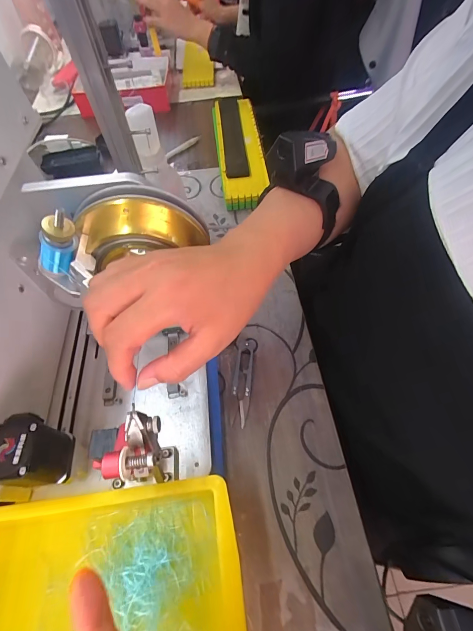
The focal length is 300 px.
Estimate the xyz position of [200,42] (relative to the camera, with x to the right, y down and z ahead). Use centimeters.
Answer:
(-8.0, -60.6, 67.2)

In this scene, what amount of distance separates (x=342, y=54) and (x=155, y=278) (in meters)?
0.90

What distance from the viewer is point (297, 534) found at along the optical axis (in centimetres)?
28.4

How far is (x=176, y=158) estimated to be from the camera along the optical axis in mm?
592

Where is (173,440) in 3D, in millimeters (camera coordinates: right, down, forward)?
(-65, 128, 313)

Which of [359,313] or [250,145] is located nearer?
[359,313]

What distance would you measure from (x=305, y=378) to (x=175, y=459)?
6.68 inches

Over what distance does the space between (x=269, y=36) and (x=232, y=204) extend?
0.43m

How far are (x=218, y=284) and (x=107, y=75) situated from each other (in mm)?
250

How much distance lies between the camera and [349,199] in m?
0.32

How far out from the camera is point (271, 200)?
0.28 meters

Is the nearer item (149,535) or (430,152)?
(430,152)

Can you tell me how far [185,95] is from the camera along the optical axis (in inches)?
27.69

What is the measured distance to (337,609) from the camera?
0.25m

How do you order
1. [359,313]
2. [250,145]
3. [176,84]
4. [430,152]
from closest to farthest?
[430,152], [359,313], [250,145], [176,84]

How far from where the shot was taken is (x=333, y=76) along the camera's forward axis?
2.633 feet

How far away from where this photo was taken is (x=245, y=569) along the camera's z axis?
10.73 inches

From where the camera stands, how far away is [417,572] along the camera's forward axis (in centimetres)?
35.1

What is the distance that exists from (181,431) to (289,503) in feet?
0.42

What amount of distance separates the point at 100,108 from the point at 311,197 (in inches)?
8.61

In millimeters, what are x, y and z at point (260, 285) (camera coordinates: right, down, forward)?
(18, -23, 227)

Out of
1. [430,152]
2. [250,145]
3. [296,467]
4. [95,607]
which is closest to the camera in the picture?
[95,607]

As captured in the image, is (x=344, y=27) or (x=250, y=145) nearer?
(x=250, y=145)
